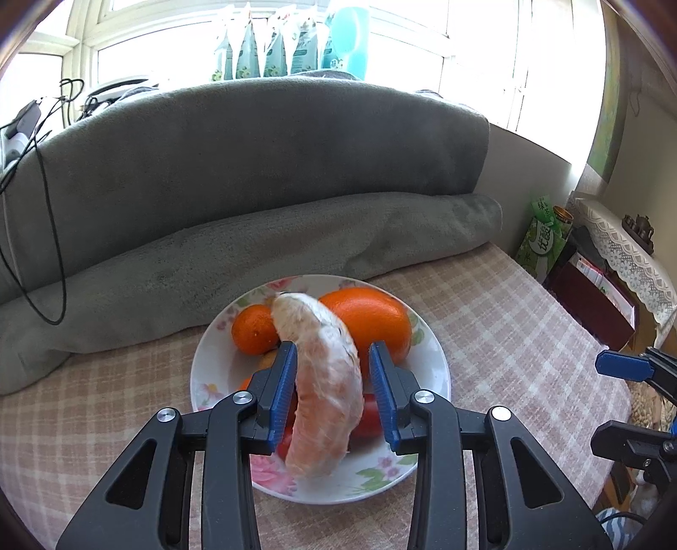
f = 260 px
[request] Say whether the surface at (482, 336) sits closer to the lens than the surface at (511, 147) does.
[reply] Yes.
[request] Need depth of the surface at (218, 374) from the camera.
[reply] 16.0 centimetres.
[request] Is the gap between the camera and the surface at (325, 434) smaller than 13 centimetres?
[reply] Yes.
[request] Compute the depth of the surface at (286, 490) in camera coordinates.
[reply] The camera is 10.4 centimetres from the surface at (286, 490).
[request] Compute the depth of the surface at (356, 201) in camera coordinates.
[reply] The surface at (356, 201) sits about 25.7 centimetres away.
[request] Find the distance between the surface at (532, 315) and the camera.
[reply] It's roughly 25.6 centimetres from the lens.
